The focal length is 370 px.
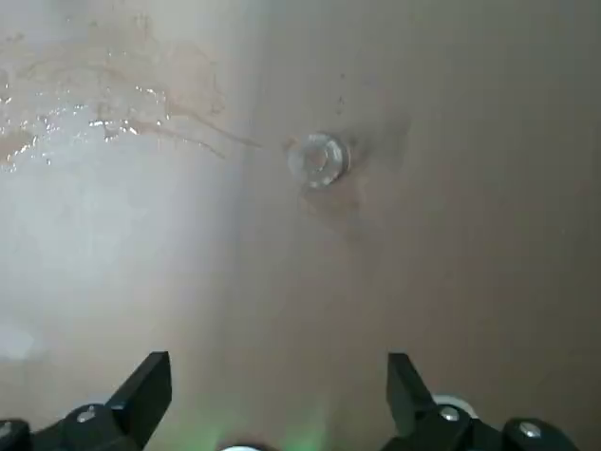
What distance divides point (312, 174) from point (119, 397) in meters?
0.508

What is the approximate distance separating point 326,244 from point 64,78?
1.669ft

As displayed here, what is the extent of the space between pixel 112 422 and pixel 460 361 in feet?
2.138

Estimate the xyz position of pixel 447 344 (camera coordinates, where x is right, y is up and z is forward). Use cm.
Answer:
(25.2, -20.4, 62.6)

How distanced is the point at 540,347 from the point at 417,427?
0.663 meters

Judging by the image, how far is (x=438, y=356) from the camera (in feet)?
2.067

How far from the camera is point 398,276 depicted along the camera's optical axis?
0.613 meters

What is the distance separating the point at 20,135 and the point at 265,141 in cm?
41.7

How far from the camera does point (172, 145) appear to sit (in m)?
0.604

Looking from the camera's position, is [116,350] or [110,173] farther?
[116,350]

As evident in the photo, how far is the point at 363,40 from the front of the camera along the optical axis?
56.2cm

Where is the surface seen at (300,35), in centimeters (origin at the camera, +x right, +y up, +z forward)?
(0.0, 29.3, 56.6)

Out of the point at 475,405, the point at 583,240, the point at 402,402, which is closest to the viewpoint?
the point at 402,402

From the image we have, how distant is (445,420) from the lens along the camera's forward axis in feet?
0.303

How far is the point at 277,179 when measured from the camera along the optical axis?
23.68 inches

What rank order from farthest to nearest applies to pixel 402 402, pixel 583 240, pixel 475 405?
pixel 475 405, pixel 583 240, pixel 402 402

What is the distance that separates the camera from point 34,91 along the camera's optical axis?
60.5 cm

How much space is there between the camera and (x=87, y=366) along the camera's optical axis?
26.57 inches

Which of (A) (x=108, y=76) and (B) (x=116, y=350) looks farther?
(B) (x=116, y=350)

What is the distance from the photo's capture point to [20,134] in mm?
618

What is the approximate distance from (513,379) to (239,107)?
651 mm

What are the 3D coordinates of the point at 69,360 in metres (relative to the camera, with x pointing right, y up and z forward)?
(-0.427, -0.250, 0.675)

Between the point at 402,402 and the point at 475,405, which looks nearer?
the point at 402,402
